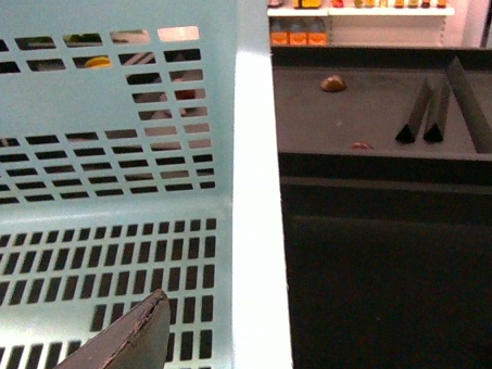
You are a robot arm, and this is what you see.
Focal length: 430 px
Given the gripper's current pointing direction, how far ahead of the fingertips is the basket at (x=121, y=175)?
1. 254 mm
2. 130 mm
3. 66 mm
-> 1.
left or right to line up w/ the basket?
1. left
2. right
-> 1.
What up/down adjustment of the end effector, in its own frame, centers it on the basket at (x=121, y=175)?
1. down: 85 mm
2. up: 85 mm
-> 1.
